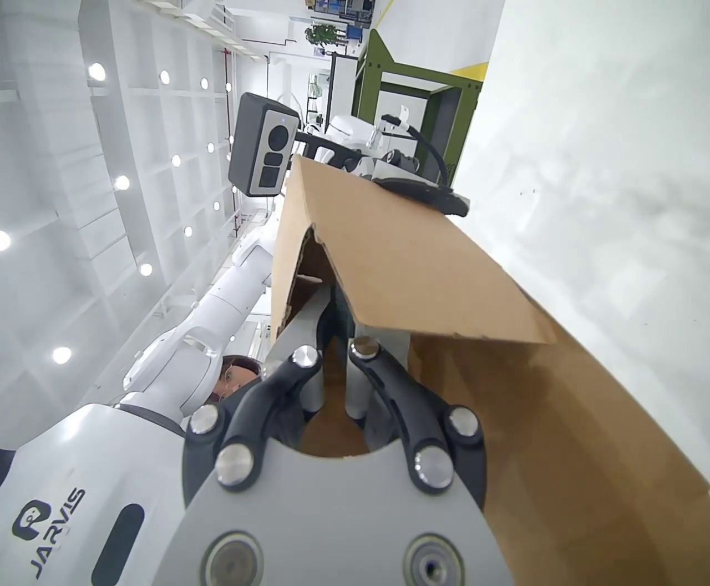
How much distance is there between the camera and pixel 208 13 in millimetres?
3554

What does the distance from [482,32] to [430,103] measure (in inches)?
34.72

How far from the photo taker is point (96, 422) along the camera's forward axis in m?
0.292

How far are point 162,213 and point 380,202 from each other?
17.239 feet

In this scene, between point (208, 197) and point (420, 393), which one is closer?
point (420, 393)

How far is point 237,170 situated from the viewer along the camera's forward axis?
0.200 meters

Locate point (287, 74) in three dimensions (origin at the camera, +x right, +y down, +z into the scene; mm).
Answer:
(-1120, -3732, 4734)

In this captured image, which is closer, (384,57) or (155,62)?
(384,57)

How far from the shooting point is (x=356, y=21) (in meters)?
4.022

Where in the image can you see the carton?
[582, 444]

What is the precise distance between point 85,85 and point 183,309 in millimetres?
3442

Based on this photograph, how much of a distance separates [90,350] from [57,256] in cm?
129.5

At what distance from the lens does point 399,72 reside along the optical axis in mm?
744

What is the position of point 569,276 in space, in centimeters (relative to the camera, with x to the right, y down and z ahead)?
(24.2, -0.1, 27.7)

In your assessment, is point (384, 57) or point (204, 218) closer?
point (384, 57)

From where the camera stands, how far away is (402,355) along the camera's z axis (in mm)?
93

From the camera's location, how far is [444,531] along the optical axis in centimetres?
4.5

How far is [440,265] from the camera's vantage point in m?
0.099
